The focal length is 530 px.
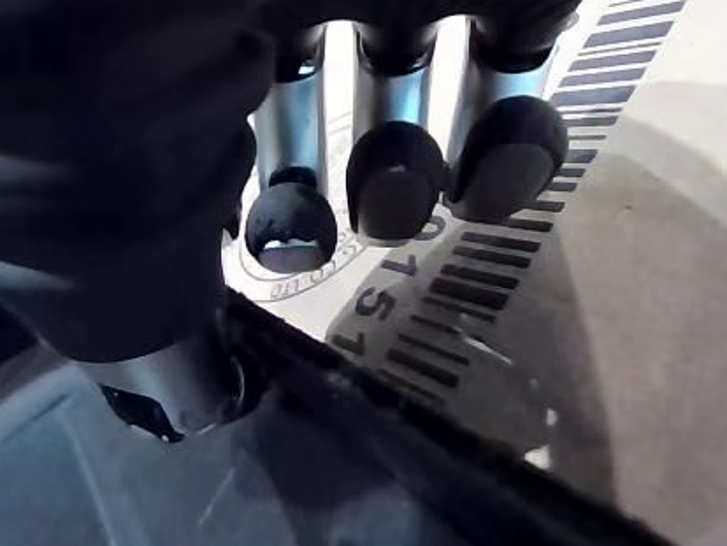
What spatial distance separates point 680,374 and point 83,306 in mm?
70

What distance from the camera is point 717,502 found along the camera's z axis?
0.109 meters

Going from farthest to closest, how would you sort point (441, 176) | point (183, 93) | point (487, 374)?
point (441, 176), point (487, 374), point (183, 93)

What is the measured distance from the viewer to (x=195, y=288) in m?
0.070

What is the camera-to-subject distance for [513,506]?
0.053 metres

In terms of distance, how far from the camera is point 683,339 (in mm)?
66

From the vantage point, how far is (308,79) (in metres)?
0.105

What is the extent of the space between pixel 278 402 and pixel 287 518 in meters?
0.015

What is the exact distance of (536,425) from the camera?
70 mm

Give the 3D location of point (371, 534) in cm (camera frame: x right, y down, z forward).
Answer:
(0.1, 3.0, 6.1)

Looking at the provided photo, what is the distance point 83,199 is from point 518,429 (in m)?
0.059

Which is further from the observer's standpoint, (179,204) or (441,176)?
(441,176)

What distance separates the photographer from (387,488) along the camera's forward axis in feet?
0.201

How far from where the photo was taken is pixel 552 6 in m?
0.087

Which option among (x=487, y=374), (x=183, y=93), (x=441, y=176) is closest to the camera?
(x=183, y=93)

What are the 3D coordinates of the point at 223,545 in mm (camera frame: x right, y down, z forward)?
(-22, 44, 83)

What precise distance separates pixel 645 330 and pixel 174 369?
65mm

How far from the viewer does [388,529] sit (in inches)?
2.35

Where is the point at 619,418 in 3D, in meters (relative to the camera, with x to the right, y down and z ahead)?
(0.030, 0.017, 0.065)

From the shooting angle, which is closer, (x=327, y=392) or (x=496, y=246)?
(x=327, y=392)

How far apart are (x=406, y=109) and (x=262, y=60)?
6.0 centimetres

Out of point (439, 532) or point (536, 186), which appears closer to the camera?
point (439, 532)

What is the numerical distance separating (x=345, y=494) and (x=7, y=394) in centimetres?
20.6
